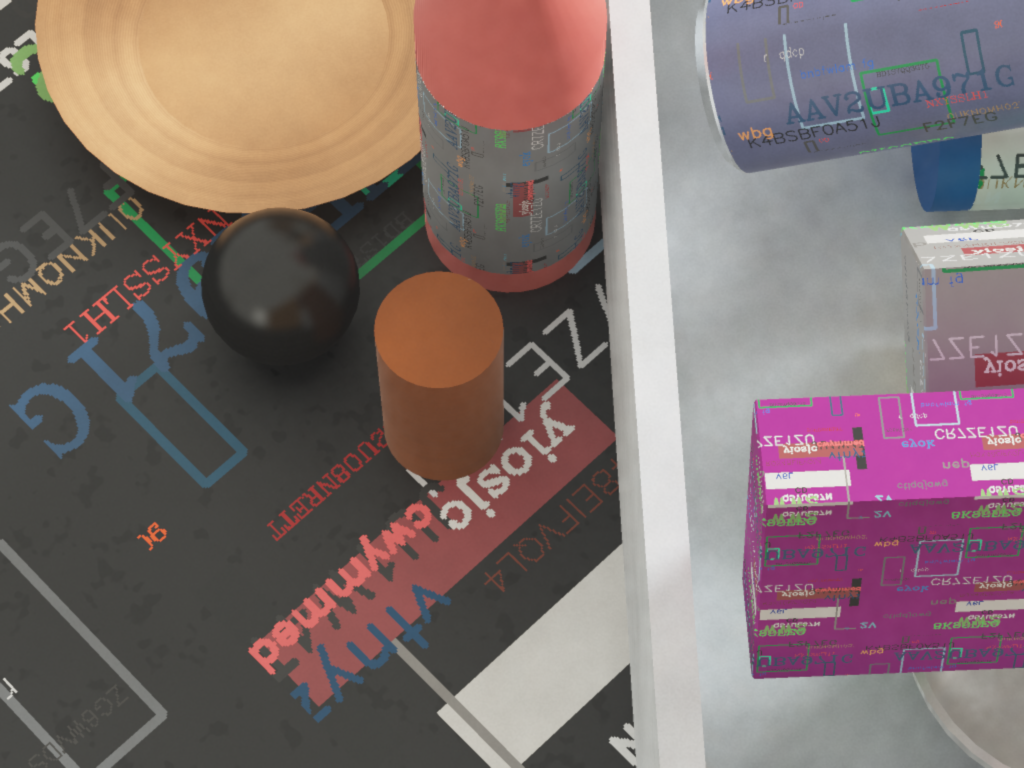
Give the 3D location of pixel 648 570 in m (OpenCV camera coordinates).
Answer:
(0.042, 0.058, 0.887)

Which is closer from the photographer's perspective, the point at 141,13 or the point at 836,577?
the point at 836,577

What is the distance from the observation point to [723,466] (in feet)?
3.374

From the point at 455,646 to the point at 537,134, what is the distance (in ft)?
0.602

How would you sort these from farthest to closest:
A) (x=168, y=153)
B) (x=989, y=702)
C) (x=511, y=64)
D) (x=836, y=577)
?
(x=168, y=153), (x=989, y=702), (x=511, y=64), (x=836, y=577)

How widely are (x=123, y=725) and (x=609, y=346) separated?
0.223 metres

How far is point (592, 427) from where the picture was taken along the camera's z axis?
3.405 feet

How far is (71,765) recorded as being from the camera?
98.6 cm

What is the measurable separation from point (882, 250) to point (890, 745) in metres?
0.190

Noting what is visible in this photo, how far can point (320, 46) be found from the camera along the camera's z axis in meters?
1.099

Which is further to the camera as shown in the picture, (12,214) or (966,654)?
(12,214)

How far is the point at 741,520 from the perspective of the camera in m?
1.020

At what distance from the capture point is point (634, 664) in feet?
3.196

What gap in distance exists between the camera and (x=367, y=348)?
105.1 cm

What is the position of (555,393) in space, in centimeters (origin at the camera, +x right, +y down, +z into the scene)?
(1.6, 0.3, 104.3)

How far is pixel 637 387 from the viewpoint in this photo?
91.3 centimetres

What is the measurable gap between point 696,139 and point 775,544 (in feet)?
0.911
